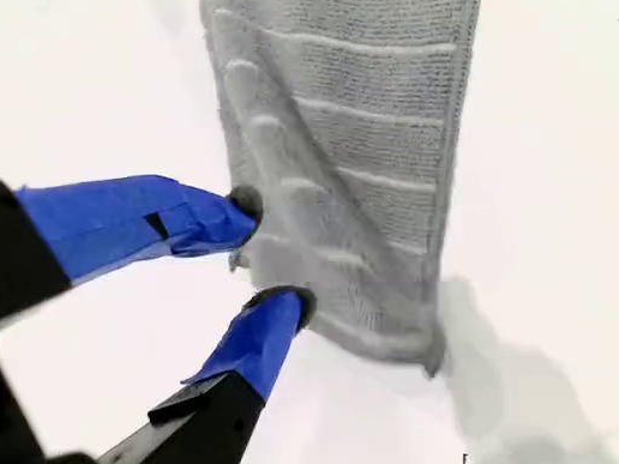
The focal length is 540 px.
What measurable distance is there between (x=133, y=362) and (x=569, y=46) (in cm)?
25.1

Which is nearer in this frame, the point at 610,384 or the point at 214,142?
the point at 610,384

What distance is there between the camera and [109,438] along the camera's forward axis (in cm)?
30.6

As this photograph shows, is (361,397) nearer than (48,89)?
Yes

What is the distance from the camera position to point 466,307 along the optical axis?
182 mm

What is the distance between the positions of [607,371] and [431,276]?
61mm

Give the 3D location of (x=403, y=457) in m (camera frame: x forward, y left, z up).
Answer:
(0.196, -0.034, -0.082)

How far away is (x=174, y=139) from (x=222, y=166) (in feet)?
0.119

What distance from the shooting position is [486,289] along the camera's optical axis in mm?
179

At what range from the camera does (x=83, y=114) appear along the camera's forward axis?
315mm

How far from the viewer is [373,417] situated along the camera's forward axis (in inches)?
8.00

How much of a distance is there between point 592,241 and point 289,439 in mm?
144

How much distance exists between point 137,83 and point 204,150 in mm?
63

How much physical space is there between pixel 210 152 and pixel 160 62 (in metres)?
0.060

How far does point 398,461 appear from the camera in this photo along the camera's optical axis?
19.7 cm

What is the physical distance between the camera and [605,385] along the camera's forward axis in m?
0.164

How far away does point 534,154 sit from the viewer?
0.556 ft

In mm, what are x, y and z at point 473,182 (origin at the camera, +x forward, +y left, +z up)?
(178, -54, 16)

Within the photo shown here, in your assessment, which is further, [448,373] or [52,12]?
[52,12]

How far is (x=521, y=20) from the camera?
0.555 feet

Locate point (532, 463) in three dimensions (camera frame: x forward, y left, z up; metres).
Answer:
(0.174, -0.073, -0.076)
